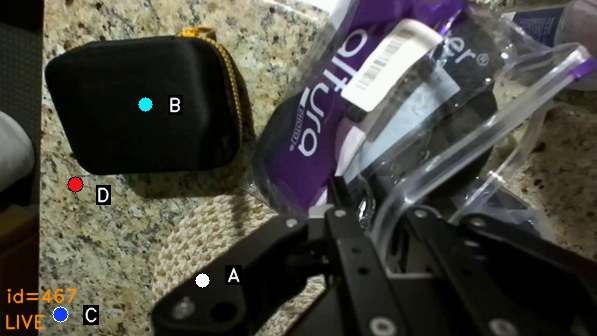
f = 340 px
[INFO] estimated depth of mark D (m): 0.34
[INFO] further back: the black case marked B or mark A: black case marked B
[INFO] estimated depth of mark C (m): 0.40
